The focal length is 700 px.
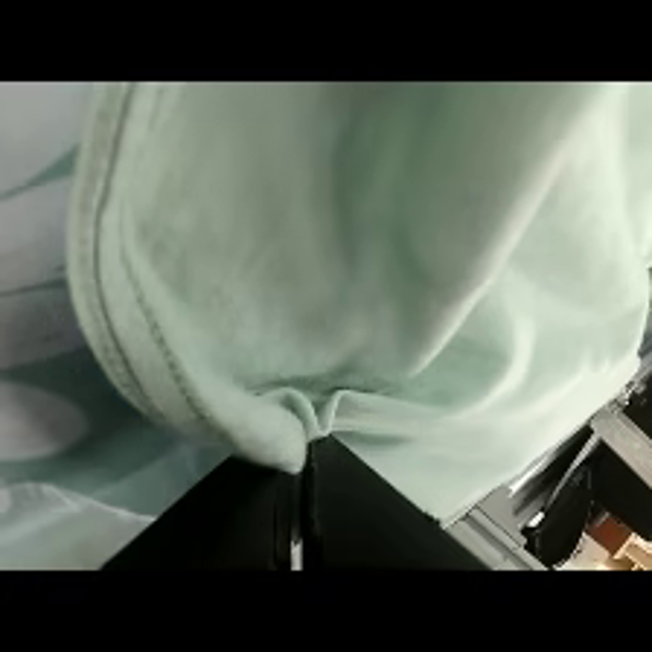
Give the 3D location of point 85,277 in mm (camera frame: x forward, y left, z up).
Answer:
(107, 33, 9)

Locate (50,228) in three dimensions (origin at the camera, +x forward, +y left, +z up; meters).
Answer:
(0.100, 0.036, 0.016)

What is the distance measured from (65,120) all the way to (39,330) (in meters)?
0.034

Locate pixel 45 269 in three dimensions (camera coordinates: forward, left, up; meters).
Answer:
(0.104, 0.038, 0.010)

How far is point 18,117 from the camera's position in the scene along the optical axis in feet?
0.290

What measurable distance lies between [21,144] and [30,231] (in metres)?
0.013

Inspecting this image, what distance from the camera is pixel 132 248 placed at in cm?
11.2

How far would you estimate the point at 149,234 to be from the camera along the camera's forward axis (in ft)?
0.377

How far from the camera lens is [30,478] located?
0.130 meters

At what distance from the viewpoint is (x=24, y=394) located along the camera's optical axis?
0.116 m

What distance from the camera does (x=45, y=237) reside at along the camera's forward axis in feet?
0.330

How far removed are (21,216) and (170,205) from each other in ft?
0.084

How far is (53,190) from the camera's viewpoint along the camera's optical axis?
0.097 metres

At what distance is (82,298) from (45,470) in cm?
4.1

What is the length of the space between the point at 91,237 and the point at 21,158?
1.6 cm

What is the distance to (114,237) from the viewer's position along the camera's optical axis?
107mm

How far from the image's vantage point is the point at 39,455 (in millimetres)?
128
